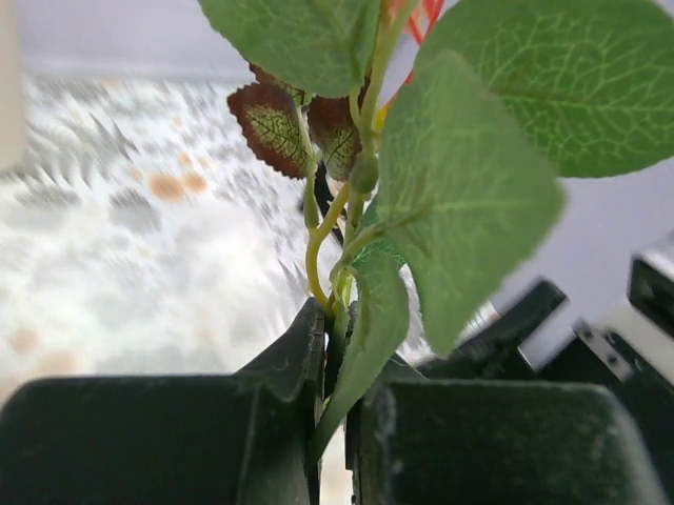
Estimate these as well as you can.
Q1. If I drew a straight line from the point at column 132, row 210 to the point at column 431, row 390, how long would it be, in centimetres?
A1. 52.2 cm

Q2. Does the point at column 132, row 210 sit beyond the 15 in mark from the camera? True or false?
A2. true

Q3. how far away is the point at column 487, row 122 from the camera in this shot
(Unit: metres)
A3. 0.061 m

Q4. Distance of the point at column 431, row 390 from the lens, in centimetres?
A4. 4.0 cm

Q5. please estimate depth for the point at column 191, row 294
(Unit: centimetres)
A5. 48.1 cm

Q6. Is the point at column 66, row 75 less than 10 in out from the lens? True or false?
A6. false

